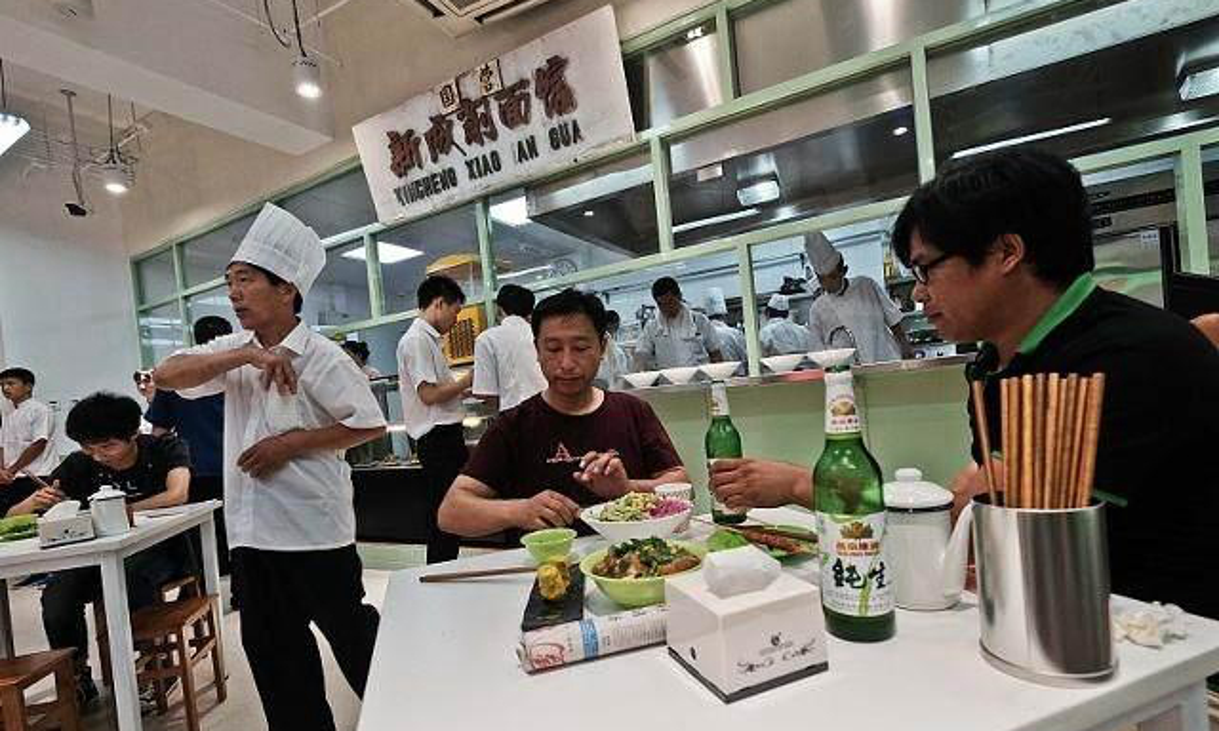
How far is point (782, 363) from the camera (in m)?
2.883
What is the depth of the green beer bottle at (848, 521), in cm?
76.4
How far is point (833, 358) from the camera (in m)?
2.750
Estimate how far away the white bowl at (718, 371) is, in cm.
312.3
